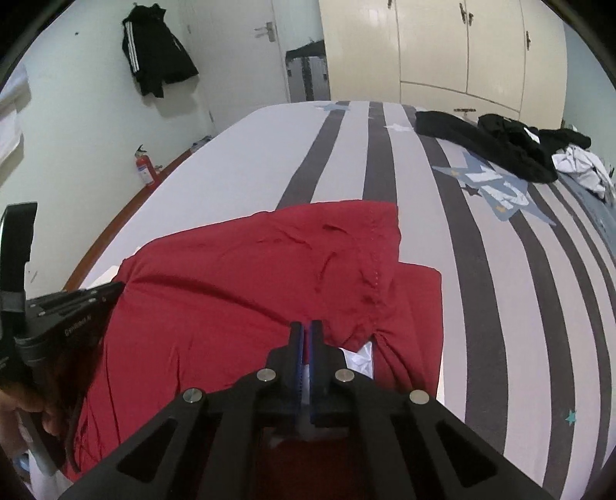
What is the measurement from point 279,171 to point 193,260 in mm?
229

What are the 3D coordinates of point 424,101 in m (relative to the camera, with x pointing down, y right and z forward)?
(-0.920, 0.640, 0.962)

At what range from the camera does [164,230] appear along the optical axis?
0.280 meters

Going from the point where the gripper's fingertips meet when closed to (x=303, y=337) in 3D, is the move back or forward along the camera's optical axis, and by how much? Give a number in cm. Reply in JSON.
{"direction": "back", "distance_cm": 2.4}

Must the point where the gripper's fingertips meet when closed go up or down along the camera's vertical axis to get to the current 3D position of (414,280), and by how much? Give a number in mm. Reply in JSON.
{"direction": "up", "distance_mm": 29}

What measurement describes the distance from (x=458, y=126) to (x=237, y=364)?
0.543 metres

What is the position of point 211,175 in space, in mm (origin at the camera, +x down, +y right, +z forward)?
(-157, -166, 362)

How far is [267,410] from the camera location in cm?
6.4

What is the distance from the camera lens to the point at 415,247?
0.695ft

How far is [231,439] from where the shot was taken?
4.7 cm

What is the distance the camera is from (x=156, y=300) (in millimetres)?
151

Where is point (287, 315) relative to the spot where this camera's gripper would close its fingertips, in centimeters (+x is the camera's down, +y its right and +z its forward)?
(-1.0, -1.3, 0.0)

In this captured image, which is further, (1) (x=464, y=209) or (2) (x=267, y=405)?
(1) (x=464, y=209)

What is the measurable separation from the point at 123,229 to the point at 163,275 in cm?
26.6

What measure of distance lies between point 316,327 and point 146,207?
1.295 ft

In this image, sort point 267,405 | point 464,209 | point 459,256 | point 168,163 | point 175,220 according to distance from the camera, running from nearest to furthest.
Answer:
point 267,405, point 459,256, point 464,209, point 175,220, point 168,163

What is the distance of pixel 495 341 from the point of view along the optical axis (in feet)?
0.462

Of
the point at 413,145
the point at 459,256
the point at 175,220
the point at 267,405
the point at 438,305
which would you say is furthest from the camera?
the point at 413,145

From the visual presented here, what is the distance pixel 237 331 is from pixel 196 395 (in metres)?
0.070

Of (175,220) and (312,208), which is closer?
(312,208)

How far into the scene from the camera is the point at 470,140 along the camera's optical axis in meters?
0.342

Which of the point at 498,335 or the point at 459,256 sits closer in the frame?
the point at 498,335

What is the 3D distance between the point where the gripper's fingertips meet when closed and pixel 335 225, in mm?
70

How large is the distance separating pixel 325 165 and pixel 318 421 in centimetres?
33.3

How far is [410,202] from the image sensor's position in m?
0.256

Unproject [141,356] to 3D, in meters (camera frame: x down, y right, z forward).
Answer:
(0.062, -0.115, 0.126)

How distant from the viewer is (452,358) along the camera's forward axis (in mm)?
141
